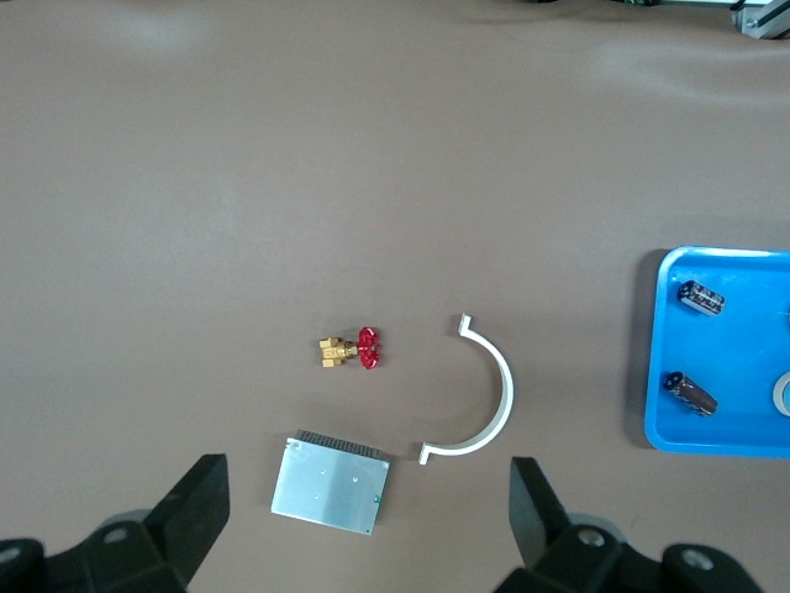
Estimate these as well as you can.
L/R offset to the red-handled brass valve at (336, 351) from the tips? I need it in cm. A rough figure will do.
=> left by 7 cm
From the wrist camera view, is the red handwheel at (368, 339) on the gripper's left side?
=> yes
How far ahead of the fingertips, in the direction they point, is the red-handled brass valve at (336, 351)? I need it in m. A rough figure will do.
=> 0.43 m
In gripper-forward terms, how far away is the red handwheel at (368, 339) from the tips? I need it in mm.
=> 418 mm
